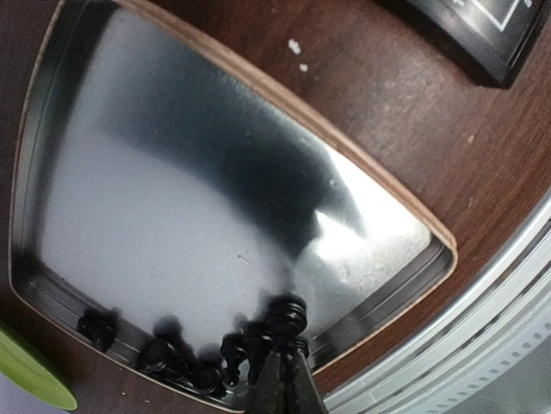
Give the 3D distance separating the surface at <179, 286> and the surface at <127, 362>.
0.073 meters.
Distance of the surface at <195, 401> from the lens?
0.186 meters.
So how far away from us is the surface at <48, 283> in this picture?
0.128 meters.
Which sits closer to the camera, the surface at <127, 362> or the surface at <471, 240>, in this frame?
The surface at <471, 240>.
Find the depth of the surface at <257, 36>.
0.076 meters.
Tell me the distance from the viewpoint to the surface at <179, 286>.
0.123 meters.
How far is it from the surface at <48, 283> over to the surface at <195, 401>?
0.137 meters.
